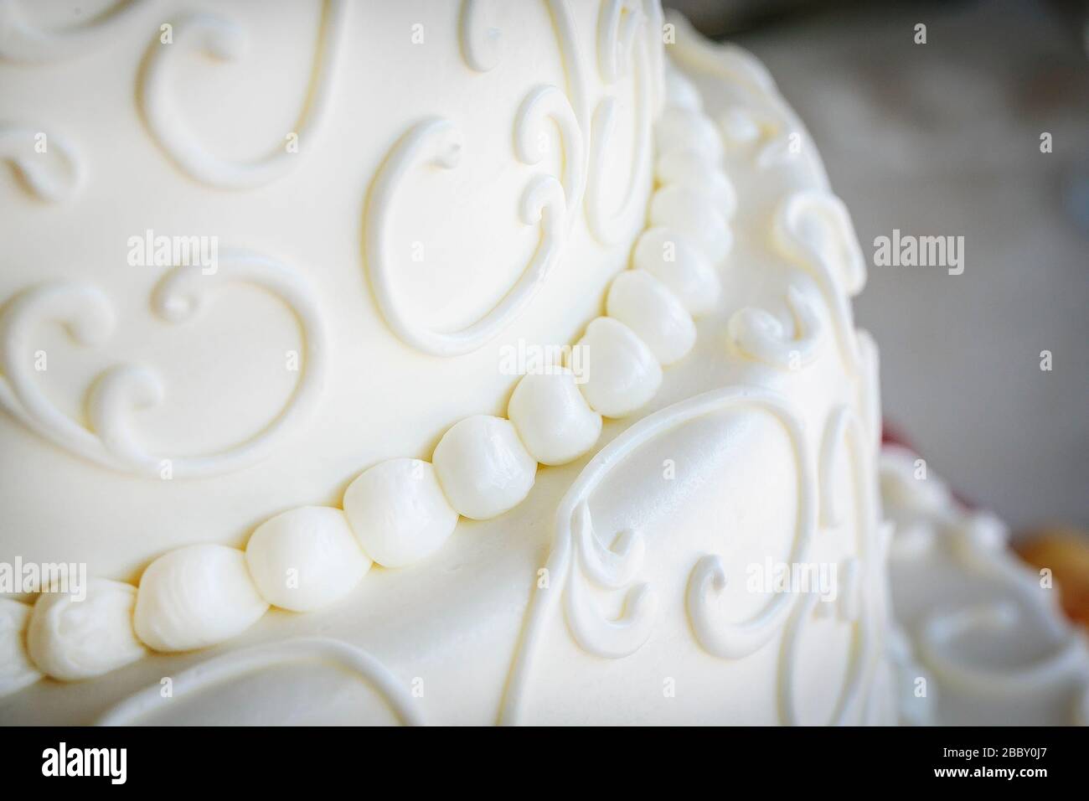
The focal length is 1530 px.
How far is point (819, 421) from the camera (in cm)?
20.4
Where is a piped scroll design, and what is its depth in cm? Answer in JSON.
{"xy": [631, 546], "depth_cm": 17.8}
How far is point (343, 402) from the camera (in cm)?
17.3
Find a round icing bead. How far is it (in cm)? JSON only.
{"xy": [196, 598], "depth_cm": 16.8}
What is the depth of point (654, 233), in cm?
20.7
